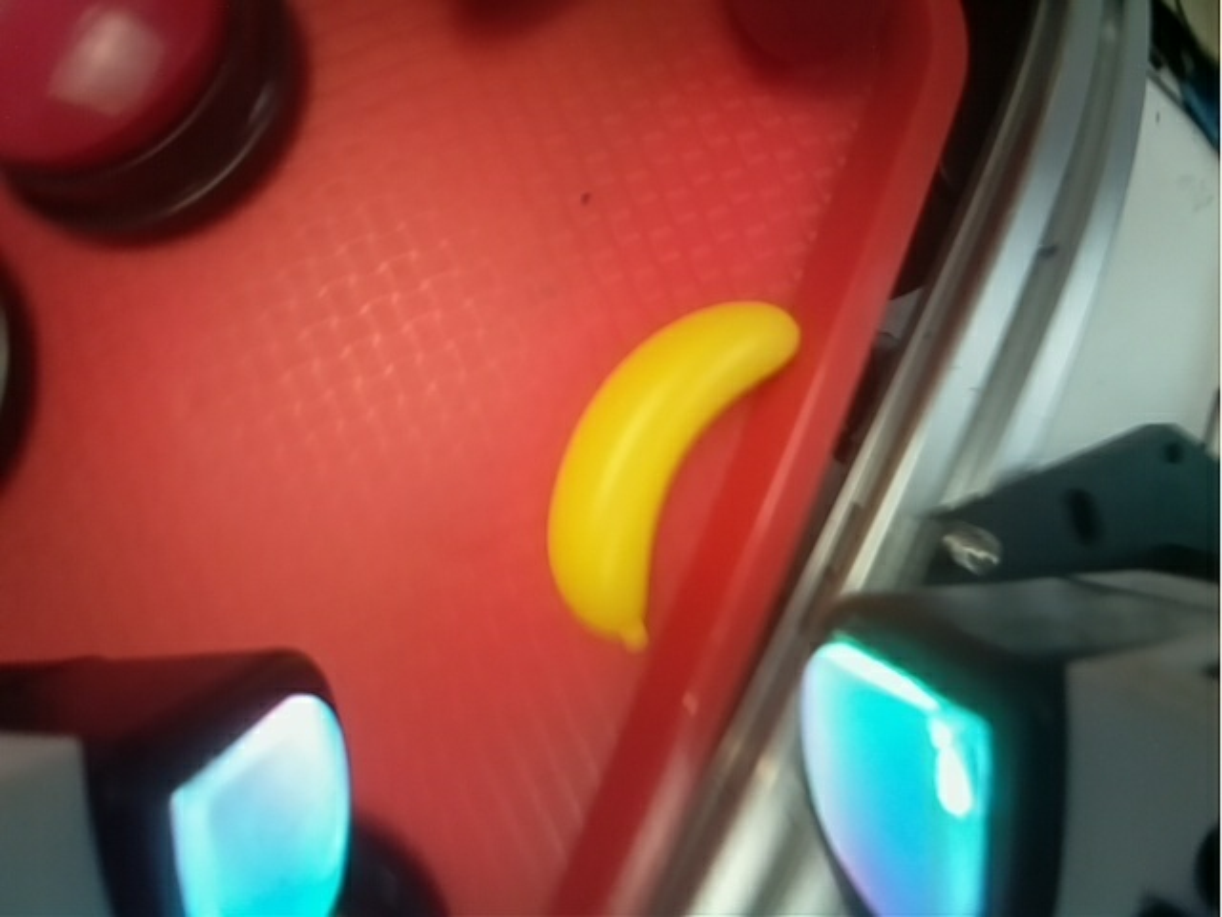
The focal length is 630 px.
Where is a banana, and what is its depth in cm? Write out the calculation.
Location: (673, 386)
Opposite edges: (572, 610), (730, 302)
Span in the image = sqrt((730 - 572)^2 + (610 - 302)^2) = 346 px
Physical span: about 8.2 cm
Depth = focal length * physical span / span in the image = 630 * 8.2 / 346 = 14.9 cm
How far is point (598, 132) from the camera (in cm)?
16.5
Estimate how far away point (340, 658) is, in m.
0.157
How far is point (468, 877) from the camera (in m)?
0.158
